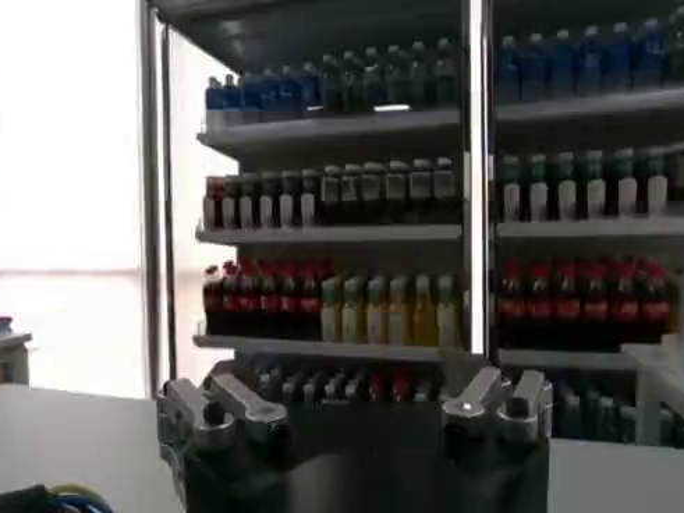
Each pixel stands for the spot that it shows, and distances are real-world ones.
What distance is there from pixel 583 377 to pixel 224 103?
4.835 feet

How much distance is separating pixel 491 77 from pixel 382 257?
0.754 metres

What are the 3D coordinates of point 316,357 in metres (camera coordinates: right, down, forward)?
(-0.092, 0.368, 1.677)

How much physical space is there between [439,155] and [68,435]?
1.409 metres

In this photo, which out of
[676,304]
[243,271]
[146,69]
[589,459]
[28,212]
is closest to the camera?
[589,459]

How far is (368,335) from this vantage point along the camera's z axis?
1.427m

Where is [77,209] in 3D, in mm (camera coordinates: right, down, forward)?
(-1468, -258, 2539)

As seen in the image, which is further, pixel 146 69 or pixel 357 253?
pixel 146 69

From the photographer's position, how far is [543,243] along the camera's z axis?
1558mm

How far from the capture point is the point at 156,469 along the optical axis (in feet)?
1.723

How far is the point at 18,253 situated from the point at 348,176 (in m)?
2.267

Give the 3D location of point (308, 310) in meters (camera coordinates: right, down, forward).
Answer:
(-0.107, 0.172, 1.477)

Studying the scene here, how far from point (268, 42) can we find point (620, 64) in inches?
43.99

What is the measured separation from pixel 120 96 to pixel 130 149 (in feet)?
0.929

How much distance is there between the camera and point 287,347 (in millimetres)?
1470

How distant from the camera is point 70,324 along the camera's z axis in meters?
2.589

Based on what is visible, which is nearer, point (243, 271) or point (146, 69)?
point (243, 271)

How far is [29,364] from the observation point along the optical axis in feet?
8.790

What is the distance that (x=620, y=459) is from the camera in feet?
1.734

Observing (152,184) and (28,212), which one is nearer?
(152,184)

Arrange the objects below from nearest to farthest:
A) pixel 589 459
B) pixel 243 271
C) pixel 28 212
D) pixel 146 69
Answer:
1. pixel 589 459
2. pixel 243 271
3. pixel 146 69
4. pixel 28 212

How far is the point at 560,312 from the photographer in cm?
126.5

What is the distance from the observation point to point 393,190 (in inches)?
56.41
